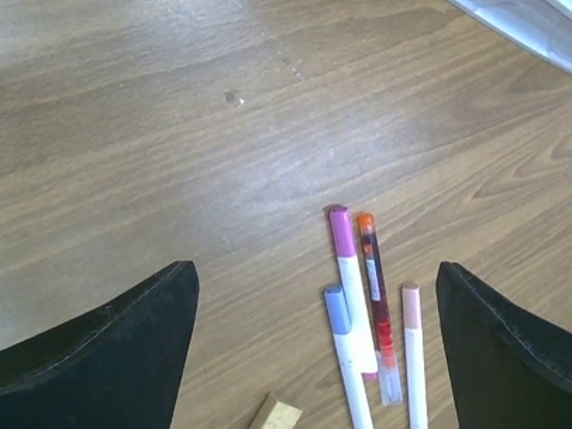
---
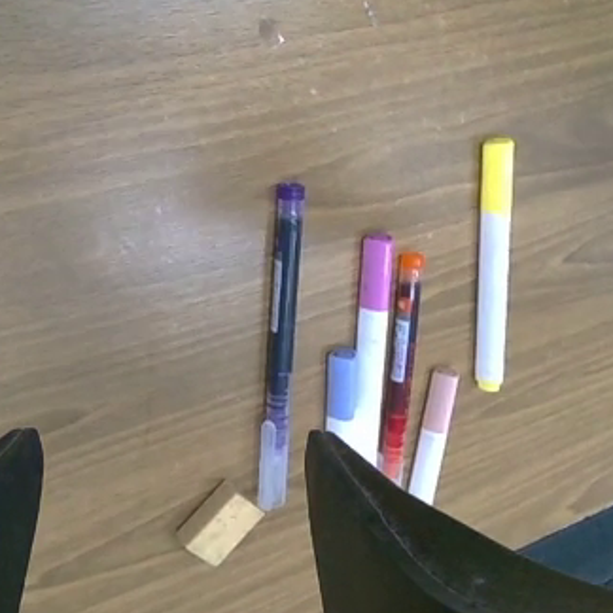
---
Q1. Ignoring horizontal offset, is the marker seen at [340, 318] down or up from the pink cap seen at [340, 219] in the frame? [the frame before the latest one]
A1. down

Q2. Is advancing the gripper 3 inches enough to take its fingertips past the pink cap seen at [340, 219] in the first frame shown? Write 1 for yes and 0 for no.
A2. 0

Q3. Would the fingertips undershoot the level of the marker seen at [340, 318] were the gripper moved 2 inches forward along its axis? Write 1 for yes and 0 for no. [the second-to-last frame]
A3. 1

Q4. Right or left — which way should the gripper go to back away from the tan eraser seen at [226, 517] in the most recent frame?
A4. left

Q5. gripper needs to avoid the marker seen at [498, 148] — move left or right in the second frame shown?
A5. left

